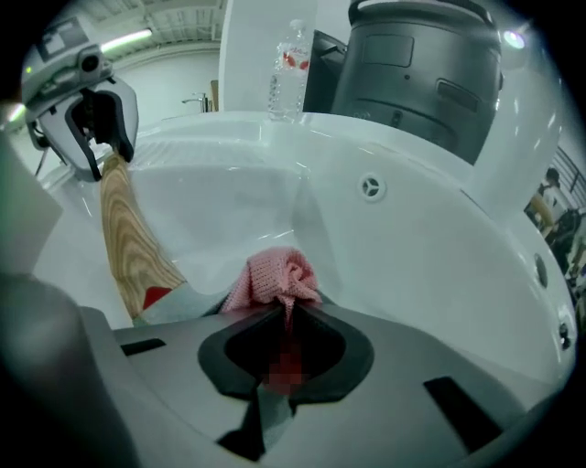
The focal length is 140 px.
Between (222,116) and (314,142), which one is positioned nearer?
(314,142)

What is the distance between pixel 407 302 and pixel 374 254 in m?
0.054

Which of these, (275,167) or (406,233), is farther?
(275,167)

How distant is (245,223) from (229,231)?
2.3 centimetres

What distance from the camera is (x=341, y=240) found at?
0.155 m

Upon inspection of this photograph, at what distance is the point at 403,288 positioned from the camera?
0.099 meters

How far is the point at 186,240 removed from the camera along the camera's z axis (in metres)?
0.139

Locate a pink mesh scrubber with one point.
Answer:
[274,280]

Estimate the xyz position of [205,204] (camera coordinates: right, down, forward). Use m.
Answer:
(-0.098, -0.031, 0.140)

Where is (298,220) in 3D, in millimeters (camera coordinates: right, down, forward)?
(8, -16, 200)

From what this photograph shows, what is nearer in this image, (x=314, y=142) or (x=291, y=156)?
(x=314, y=142)

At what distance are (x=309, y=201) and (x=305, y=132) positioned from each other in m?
0.107

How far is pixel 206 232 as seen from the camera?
0.492 feet

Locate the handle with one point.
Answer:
(127,242)

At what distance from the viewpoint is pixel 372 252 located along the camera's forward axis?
124mm

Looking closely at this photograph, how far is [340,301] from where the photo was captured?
152 mm

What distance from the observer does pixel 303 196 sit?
19.1 centimetres

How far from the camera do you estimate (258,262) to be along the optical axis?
10.4 centimetres

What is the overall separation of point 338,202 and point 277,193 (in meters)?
0.081
